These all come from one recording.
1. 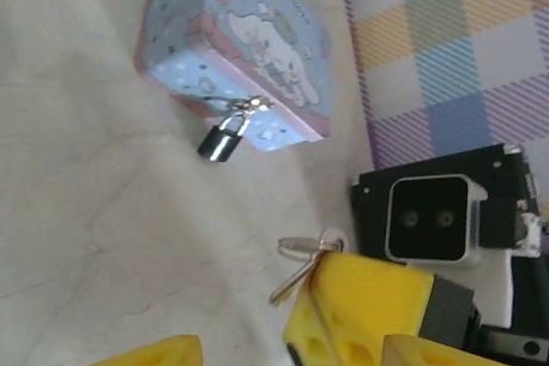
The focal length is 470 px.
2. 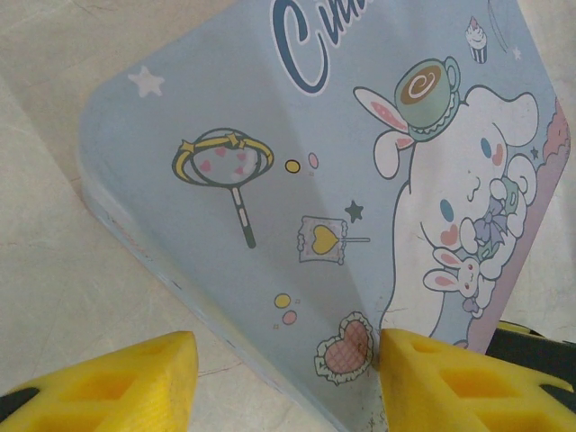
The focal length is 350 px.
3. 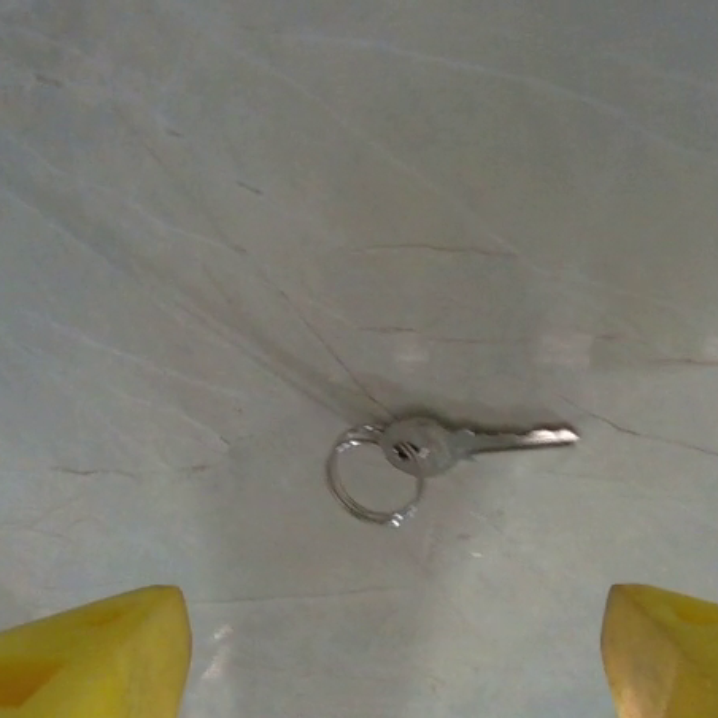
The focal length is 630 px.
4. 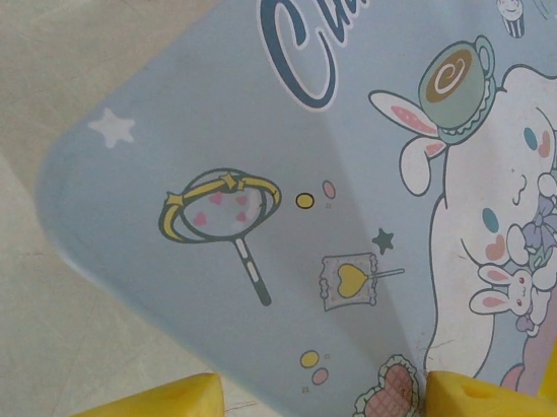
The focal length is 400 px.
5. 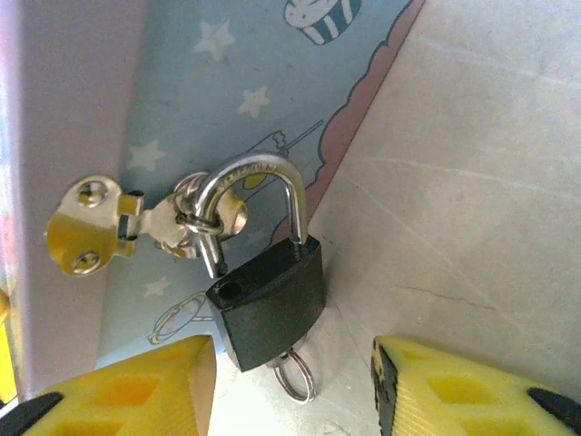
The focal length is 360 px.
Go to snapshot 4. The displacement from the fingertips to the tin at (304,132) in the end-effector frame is 0.4 cm left, 5.6 cm up and 2.0 cm forward.
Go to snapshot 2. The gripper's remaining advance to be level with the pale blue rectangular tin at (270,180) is 1.3 cm.
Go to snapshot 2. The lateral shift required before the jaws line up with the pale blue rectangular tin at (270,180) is 0.4 cm left.
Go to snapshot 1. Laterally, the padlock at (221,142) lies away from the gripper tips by 5.6 cm left.
